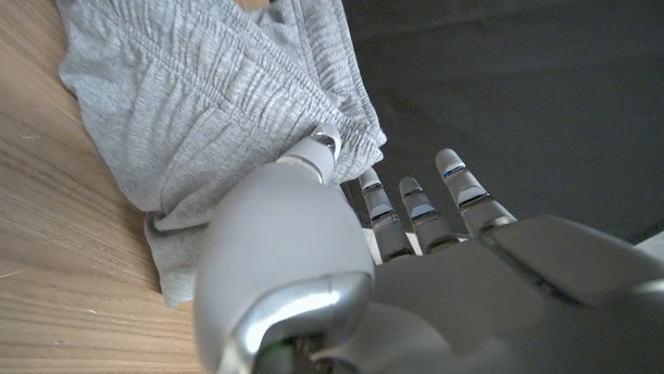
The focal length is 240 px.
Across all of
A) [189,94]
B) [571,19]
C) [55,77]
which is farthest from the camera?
[571,19]

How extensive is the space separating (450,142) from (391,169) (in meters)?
0.16

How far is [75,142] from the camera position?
0.611ft

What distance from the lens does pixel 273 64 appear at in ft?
0.43

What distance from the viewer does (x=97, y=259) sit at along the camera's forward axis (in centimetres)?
20.2

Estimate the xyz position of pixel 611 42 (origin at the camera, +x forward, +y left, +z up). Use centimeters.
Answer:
(33.5, -37.4, 17.6)

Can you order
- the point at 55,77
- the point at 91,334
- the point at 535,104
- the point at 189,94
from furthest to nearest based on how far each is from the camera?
1. the point at 535,104
2. the point at 91,334
3. the point at 55,77
4. the point at 189,94

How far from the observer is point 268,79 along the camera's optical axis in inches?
5.18

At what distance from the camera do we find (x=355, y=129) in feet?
0.47

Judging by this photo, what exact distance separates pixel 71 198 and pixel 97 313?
0.10 metres

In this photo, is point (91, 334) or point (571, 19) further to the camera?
point (571, 19)

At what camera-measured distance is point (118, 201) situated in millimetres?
216

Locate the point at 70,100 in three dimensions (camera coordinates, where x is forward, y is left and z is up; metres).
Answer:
(0.183, 0.196, 0.059)

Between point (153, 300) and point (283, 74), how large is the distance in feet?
0.85

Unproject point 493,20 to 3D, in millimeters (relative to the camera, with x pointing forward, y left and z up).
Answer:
(348, -225, 212)

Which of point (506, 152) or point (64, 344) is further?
point (506, 152)

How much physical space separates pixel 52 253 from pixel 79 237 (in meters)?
0.02

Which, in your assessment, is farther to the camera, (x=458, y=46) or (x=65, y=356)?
(x=458, y=46)

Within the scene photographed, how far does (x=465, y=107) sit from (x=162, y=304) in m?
0.54

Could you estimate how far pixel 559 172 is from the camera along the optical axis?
1.730ft

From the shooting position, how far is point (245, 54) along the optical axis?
0.426 ft

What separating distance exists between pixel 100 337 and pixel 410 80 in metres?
0.52

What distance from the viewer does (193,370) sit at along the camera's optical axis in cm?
29.8
